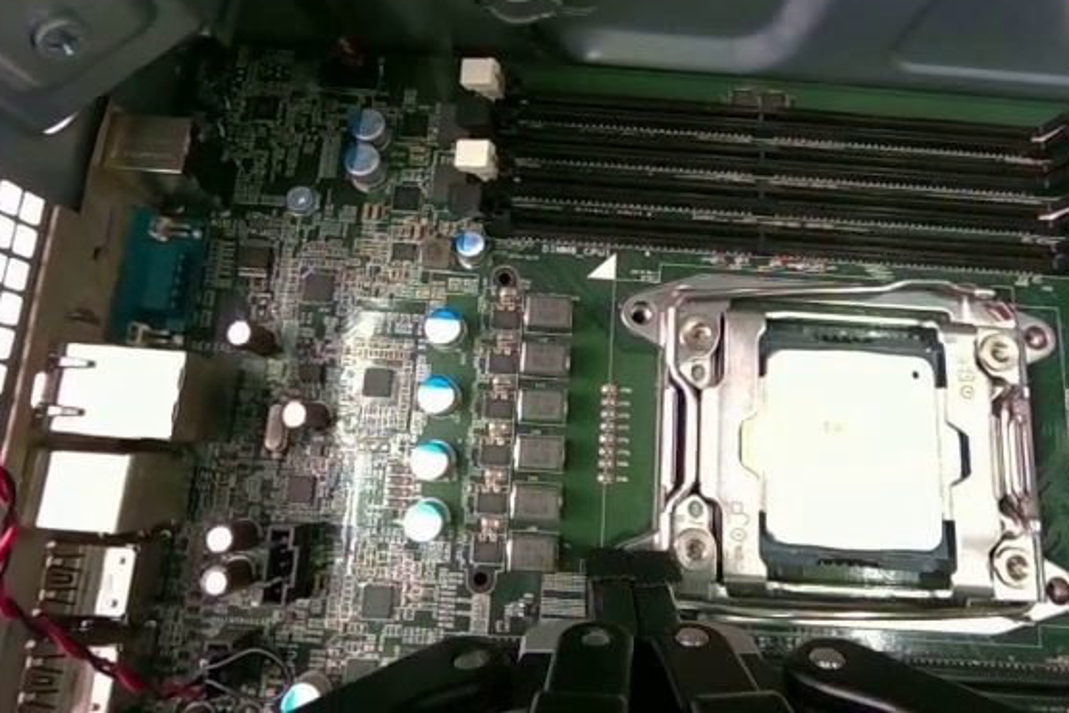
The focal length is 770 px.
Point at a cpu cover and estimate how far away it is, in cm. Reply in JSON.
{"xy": [833, 305], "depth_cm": 17.8}
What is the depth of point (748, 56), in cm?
19.2
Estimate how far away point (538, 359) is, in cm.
16.9
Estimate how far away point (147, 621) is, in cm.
15.5
